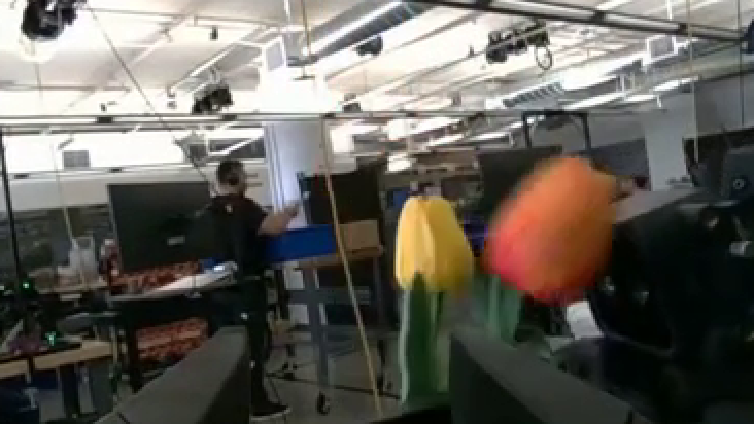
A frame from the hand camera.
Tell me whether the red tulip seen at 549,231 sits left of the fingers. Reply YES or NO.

NO

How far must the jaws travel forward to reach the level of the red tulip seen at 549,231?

Around 8.6 centimetres

